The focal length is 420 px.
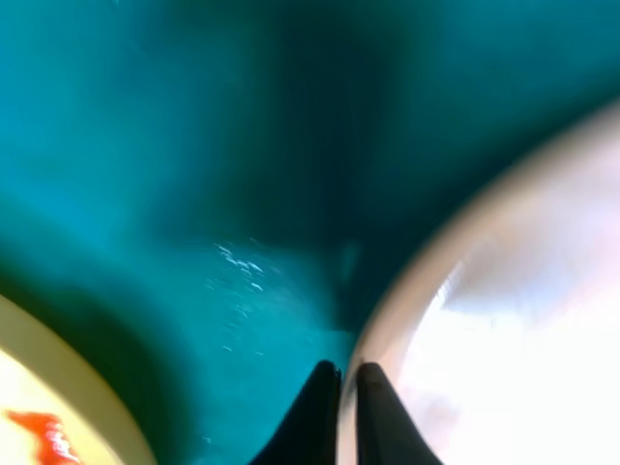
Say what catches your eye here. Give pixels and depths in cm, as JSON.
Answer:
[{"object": "tray floor", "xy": [191, 194], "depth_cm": 9.2}]

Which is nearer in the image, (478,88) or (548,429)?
(478,88)

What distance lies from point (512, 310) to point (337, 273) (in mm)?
44

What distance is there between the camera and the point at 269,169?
3.49 inches

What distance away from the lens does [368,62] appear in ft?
0.255

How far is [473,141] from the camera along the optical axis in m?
0.082

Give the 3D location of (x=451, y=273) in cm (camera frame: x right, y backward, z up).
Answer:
(3.3, -9.5, -1.0)

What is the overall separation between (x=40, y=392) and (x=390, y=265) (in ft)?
0.303

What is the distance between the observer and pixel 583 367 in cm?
10.3

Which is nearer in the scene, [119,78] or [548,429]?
[119,78]

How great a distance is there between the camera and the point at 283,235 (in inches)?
3.73

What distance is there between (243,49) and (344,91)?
0.020 metres

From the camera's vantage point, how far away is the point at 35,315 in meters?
0.111

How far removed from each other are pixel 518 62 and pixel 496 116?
0.034 feet

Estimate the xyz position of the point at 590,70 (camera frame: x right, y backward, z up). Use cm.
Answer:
(5.3, -7.5, 3.1)

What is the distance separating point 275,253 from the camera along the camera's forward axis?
97 mm

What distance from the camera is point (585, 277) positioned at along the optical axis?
0.304 feet
